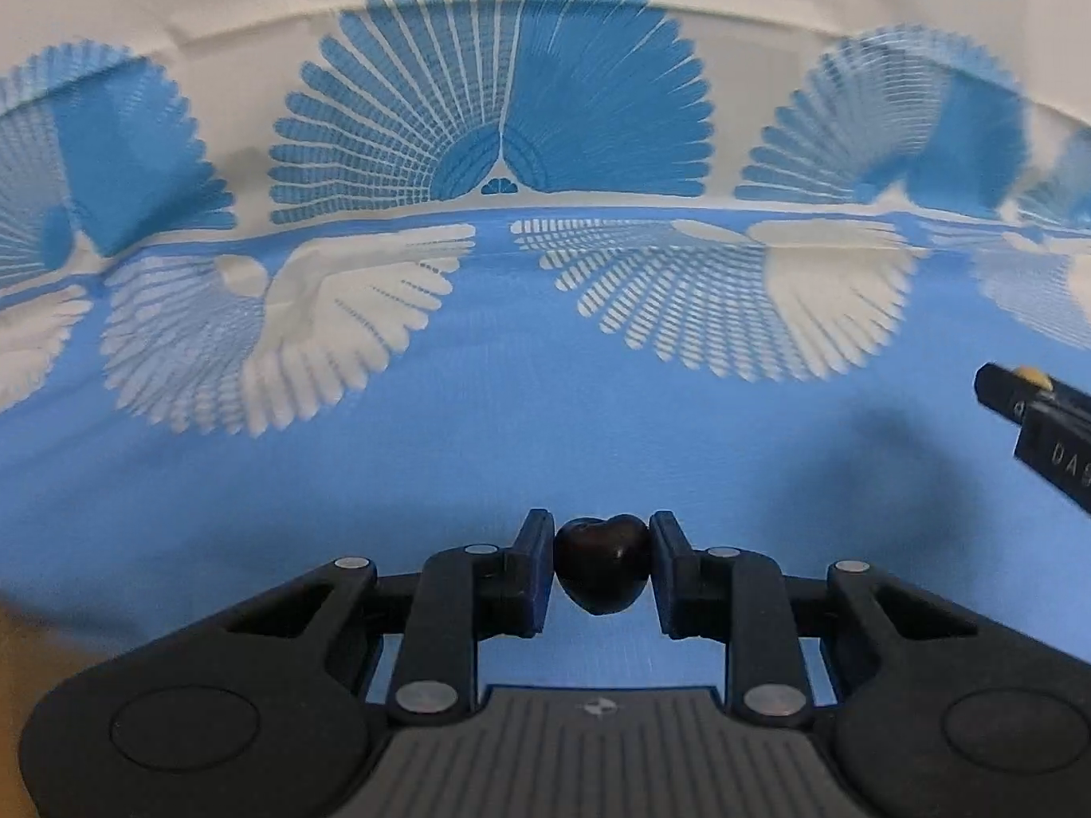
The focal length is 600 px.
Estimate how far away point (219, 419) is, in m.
0.263
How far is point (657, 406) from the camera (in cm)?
29.5
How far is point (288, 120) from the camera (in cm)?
27.4
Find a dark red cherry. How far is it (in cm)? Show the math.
Location: (603, 564)
Edge pixels: (599, 519), (608, 614)
Size in the image = sqrt((608 - 599)**2 + (614 - 519)**2) = 95 px
Real size ~ 2.3 cm
Depth = focal length * real size / size in the image = 600 * 2.3 / 95 = 14.5 cm
